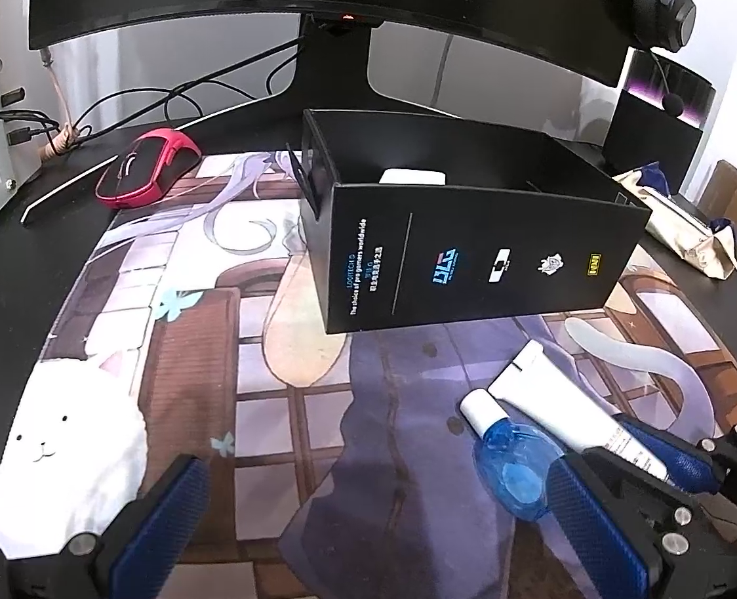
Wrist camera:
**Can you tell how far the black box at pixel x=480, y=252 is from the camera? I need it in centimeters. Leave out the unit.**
17.1

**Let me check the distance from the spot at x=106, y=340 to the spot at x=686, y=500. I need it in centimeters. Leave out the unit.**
25.2

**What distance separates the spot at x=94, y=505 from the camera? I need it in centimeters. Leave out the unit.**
10.5

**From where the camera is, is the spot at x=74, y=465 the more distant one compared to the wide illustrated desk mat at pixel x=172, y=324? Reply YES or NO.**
NO

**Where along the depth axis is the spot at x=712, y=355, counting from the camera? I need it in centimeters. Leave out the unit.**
20.4

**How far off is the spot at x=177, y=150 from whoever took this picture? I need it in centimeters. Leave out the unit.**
28.6

